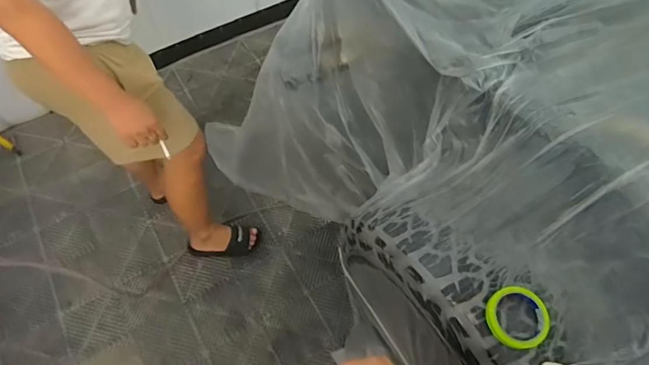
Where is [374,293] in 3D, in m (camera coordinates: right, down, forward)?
(0.129, 0.285, 1.106)

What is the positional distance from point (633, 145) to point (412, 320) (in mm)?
569

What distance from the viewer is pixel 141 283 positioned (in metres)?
1.627

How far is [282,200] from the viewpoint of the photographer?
1.786 meters

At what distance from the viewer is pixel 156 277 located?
5.375 ft

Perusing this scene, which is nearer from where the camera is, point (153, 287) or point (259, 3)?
point (153, 287)

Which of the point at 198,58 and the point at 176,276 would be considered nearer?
the point at 176,276

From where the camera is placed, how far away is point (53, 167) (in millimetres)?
1966

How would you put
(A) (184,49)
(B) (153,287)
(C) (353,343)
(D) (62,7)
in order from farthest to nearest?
(A) (184,49) > (B) (153,287) > (C) (353,343) > (D) (62,7)

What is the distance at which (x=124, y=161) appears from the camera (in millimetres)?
1289

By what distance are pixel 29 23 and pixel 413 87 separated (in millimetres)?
787

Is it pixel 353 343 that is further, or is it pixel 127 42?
pixel 353 343

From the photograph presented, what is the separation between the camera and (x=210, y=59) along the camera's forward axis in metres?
2.316

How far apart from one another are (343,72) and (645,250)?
34.13 inches

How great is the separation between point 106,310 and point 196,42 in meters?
1.408

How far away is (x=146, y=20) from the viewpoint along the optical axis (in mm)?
2111

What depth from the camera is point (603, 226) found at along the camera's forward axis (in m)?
0.769

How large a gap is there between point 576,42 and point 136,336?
167.7cm

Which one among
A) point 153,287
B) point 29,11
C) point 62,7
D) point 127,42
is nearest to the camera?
point 29,11

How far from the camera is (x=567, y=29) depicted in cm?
109.3

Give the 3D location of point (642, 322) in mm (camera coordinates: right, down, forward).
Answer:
(504, 221, 677)

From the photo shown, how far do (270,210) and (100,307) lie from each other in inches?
28.72

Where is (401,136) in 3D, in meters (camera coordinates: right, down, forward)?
(0.212, -0.128, 1.169)
